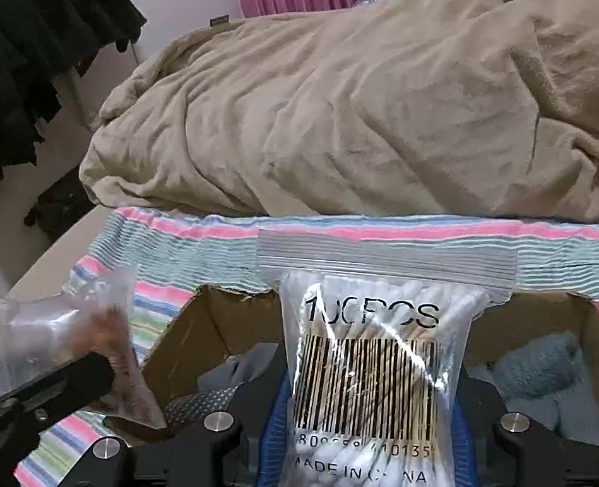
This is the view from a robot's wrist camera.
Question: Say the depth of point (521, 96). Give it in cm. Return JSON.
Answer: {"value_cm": 26.4}

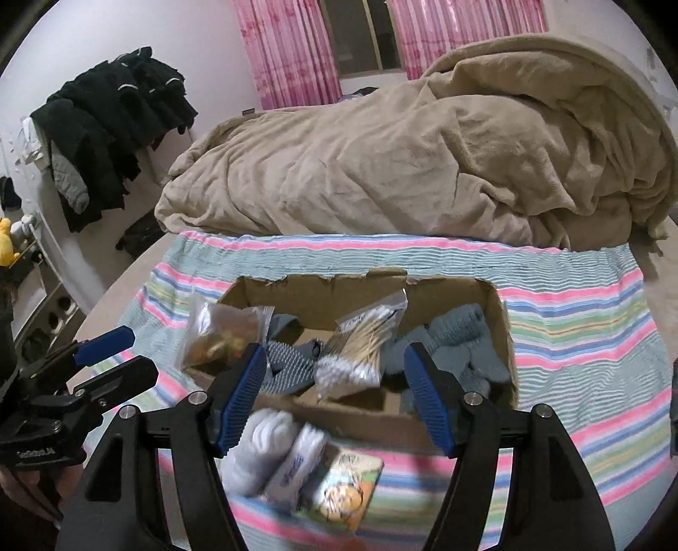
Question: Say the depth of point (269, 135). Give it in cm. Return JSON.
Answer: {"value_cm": 56.2}

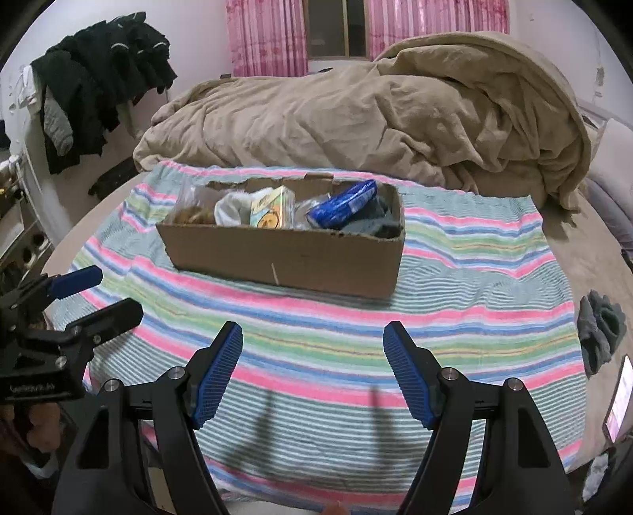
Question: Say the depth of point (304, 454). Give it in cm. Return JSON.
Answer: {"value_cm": 13.6}

